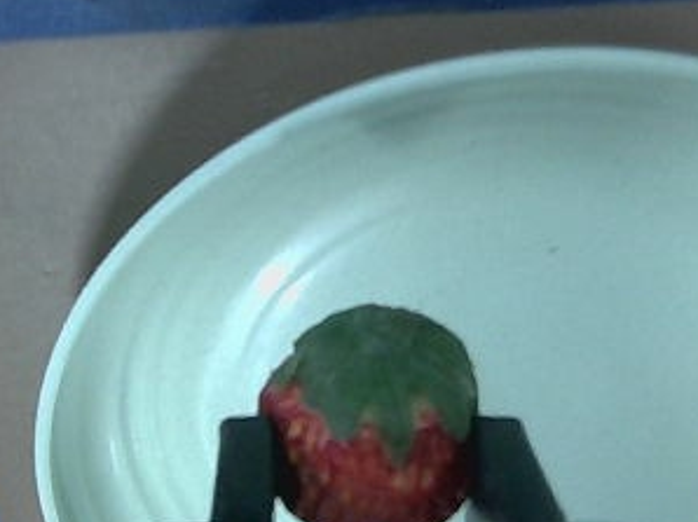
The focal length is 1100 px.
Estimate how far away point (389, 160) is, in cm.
19.4
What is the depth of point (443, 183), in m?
0.20
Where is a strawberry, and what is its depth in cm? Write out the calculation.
Position in the image: (368, 403)
Edge pixels: (261, 413), (468, 433)
Size in the image = sqrt((468 - 261)^2 + (433 - 413)^2) = 208 px
True size ≈ 2.8 cm
Depth = focal length * true size / size in the image = 1100 * 2.8 / 208 = 14.8 cm
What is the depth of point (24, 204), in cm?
21.6
